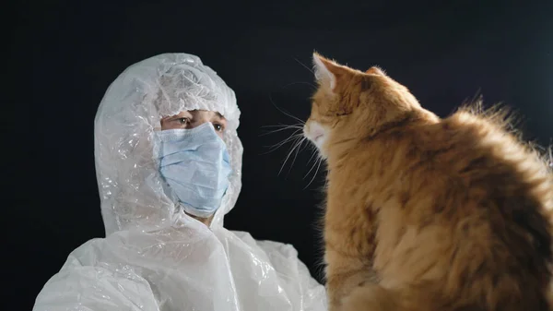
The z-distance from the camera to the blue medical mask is eighty-four centimetres.
